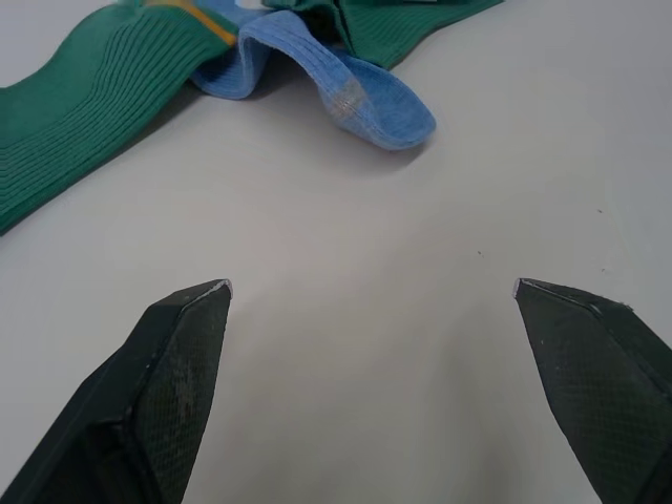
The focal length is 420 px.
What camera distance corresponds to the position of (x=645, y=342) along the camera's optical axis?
0.214 feet

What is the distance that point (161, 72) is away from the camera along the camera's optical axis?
0.582 ft

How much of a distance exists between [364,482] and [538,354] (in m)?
0.05

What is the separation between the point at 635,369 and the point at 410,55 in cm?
21.0

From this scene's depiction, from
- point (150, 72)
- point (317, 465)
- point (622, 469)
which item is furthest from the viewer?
point (150, 72)

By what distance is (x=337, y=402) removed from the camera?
0.375 ft

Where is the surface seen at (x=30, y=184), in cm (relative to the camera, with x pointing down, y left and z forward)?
(-2.6, 11.7, 15.7)

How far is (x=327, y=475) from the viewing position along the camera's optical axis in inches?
3.94

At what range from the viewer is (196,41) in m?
0.18

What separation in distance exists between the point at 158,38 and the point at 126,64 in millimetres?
18

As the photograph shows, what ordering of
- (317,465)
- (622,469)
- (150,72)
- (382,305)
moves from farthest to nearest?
(150,72)
(382,305)
(317,465)
(622,469)

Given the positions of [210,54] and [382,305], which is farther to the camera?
[210,54]

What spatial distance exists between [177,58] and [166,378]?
0.16 m

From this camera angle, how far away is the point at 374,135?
0.16 metres

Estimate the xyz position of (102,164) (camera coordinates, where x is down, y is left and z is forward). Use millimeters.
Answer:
(-37, 99, 174)

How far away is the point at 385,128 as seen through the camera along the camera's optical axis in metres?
0.17

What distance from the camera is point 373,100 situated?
184 millimetres

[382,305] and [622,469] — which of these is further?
[382,305]

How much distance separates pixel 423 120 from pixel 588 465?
0.14 m

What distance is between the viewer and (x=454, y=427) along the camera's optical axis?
0.360 feet

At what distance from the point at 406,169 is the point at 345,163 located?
26 mm

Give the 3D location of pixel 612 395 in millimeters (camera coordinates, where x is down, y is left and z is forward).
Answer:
(23, -45, 67)

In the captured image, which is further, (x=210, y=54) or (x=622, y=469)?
(x=210, y=54)
